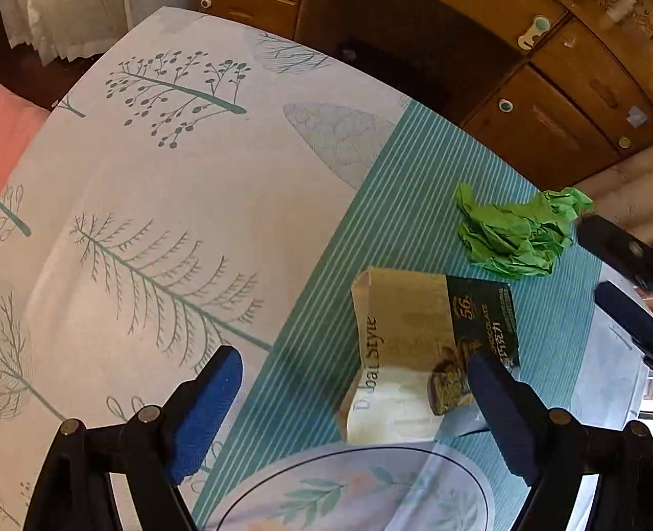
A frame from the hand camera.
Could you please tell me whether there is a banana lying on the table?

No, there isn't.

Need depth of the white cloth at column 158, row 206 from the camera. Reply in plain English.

The camera is 15.9 cm from the white cloth at column 158, row 206.

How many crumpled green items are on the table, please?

There is one crumpled green item.

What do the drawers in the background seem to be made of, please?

Wood

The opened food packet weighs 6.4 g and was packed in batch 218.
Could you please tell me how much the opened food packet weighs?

6.4 g

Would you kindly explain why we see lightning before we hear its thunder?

Light travels much faster through air than sound does.

